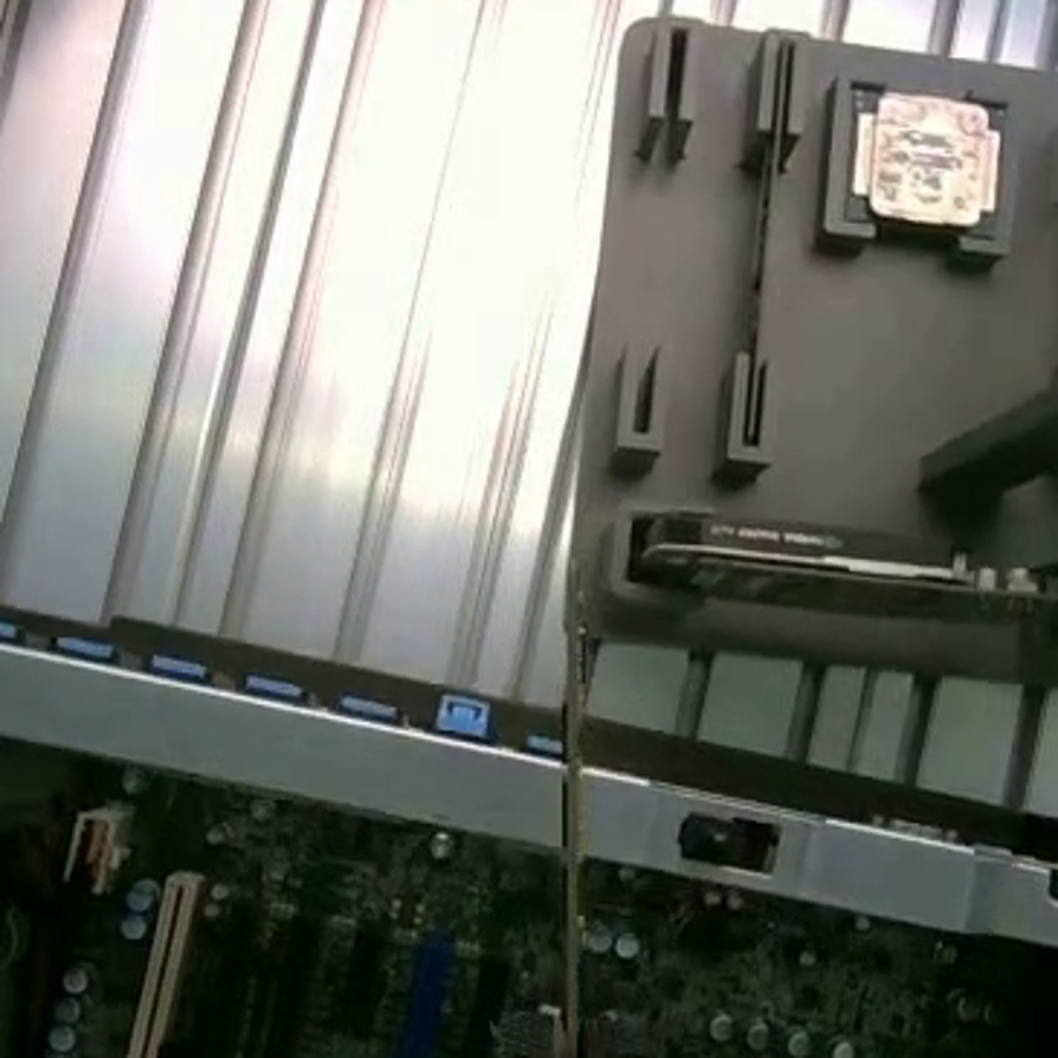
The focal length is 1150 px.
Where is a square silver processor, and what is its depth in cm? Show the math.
Location: (926, 160)
Opposite edges: (857, 155), (999, 167)
Span in the image = sqrt((999 - 857)^2 + (167 - 155)^2) = 143 px
Physical span ≈ 4.9 cm
Depth = focal length * physical span / span in the image = 1150 * 4.9 / 143 = 39.4 cm
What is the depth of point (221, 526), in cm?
38.8
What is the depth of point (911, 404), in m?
0.393
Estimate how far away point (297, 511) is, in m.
0.389
